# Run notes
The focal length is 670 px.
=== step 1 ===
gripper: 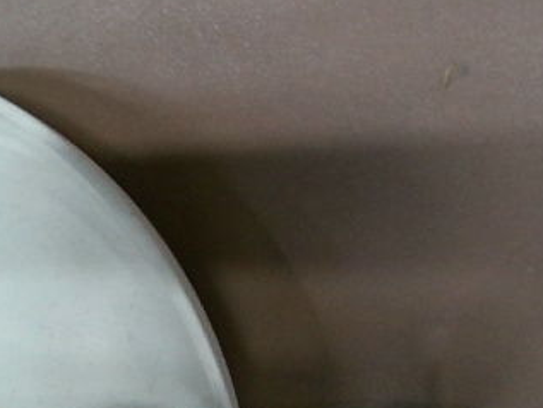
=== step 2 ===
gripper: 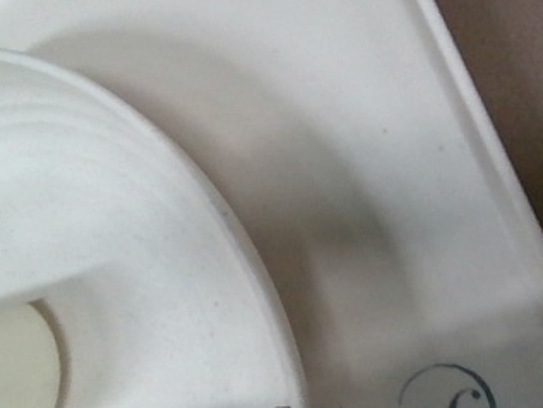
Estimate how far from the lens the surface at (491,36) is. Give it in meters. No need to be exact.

~0.14 m

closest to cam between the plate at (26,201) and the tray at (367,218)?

the tray

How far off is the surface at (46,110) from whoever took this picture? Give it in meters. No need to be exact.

~0.20 m

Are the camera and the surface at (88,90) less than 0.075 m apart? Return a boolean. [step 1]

false

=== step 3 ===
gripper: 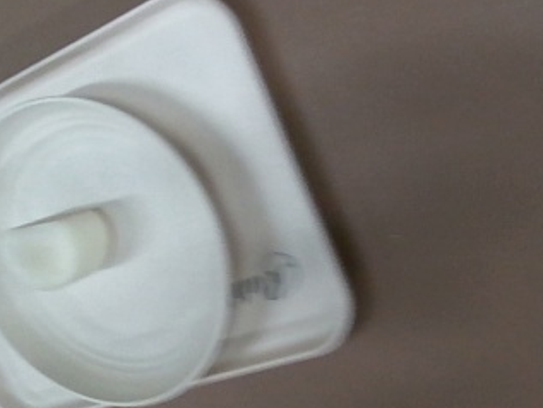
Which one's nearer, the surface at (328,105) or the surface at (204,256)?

the surface at (328,105)

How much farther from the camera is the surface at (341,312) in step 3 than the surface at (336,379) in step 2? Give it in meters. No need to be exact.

0.20 m

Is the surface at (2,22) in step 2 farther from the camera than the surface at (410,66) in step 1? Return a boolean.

true

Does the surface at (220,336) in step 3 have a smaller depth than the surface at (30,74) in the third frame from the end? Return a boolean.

false

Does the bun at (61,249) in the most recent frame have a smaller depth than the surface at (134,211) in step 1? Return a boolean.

false

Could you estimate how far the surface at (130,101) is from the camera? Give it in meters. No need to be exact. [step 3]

~0.40 m

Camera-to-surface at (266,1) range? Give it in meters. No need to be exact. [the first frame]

~0.15 m

